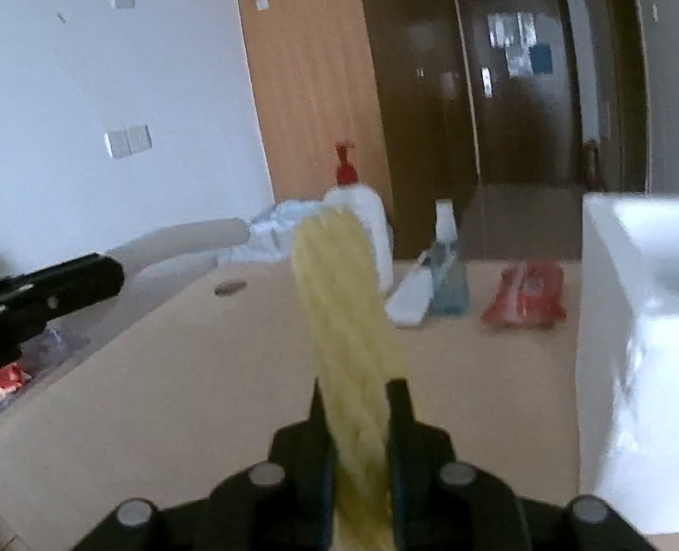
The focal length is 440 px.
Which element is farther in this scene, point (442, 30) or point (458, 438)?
point (442, 30)

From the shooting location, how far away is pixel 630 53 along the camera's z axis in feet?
6.17

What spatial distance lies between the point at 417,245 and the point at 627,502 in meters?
2.00

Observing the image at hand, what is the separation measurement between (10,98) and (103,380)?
0.96 m

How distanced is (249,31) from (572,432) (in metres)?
1.99

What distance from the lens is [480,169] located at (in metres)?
3.95

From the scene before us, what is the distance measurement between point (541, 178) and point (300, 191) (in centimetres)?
277.0

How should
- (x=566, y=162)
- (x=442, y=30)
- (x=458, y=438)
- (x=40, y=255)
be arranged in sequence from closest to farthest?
(x=458, y=438), (x=40, y=255), (x=442, y=30), (x=566, y=162)

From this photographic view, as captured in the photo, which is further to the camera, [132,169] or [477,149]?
[477,149]

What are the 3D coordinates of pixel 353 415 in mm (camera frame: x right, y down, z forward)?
(3, 29, 88)

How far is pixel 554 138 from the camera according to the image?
352.6 cm

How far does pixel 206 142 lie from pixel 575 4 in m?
3.45

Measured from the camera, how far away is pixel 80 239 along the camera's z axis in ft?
3.79

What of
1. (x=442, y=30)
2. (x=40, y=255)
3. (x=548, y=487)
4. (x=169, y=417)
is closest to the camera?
(x=548, y=487)

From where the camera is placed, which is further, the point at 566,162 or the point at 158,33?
the point at 566,162

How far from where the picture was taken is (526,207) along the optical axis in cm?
321.0

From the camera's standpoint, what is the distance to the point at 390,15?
69.99 inches

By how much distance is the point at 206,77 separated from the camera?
5.203 feet

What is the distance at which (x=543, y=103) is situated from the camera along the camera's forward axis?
3.44 m

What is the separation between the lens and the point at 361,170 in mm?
1820

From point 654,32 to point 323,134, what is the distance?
165.2 cm

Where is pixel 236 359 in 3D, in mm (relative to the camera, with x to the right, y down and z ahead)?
(-118, 95, 484)

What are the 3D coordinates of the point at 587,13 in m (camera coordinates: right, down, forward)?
(2.162, -2.337, 2.889)
